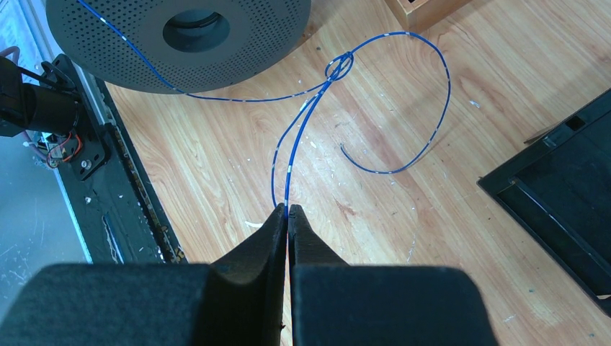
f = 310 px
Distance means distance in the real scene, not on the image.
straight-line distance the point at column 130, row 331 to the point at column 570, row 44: 0.335 meters
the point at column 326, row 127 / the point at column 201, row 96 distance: 0.169 meters
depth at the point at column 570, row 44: 0.245 meters
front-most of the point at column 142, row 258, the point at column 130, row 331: the point at column 130, row 331
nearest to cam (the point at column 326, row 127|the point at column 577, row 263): the point at column 577, row 263
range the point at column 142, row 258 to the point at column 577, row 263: 0.449 meters
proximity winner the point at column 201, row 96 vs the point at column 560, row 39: the point at column 560, row 39
